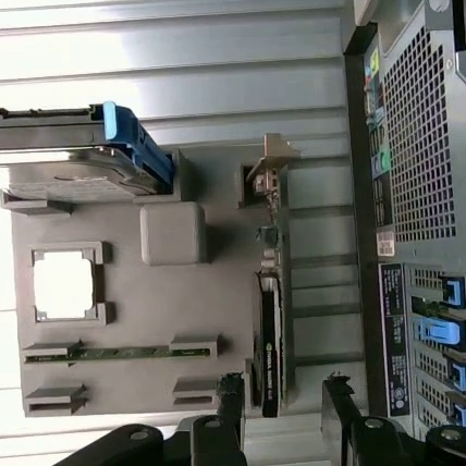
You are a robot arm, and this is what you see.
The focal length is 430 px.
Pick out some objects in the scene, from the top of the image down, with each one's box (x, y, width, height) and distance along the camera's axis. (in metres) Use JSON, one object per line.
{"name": "gray component holder", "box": [12, 146, 256, 269], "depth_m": 0.340}
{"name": "gray component holder", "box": [132, 149, 64, 56], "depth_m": 0.315}
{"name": "gray component holder", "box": [1, 191, 72, 25], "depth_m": 0.298}
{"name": "gray plastic block", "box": [140, 203, 67, 64], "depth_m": 0.198}
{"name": "gray component holder", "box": [30, 242, 83, 85], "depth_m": 0.326}
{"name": "gray component holder", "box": [169, 335, 51, 23], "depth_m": 0.318}
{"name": "gray component holder", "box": [22, 341, 61, 24], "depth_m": 0.314}
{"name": "gray component holder", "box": [172, 377, 48, 32], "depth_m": 0.320}
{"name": "gray component holder", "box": [24, 385, 62, 32], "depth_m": 0.315}

